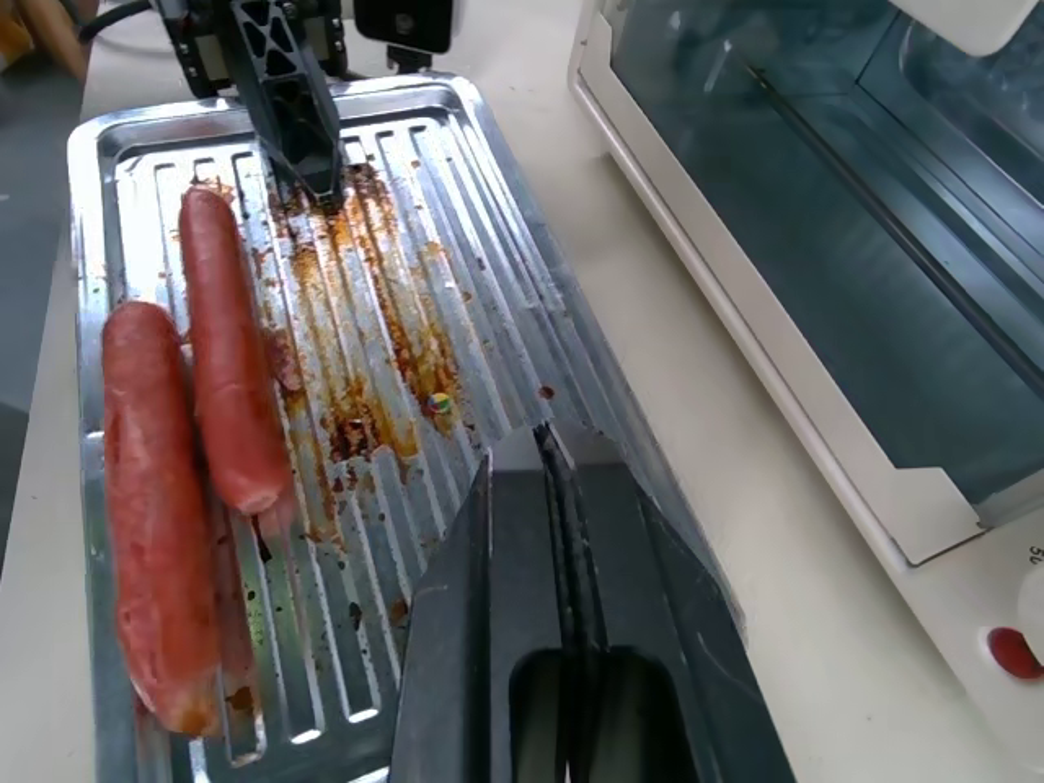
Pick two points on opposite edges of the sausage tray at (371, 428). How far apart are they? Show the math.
Physical size ≈ 18.5 cm
Opposite edges: (81, 444), (640, 415)
Size in pixels = sqrt((640 - 81)^2 + (444 - 415)^2) = 560 px
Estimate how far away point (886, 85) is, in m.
0.333
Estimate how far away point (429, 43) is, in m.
0.277
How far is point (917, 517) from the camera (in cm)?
18.9
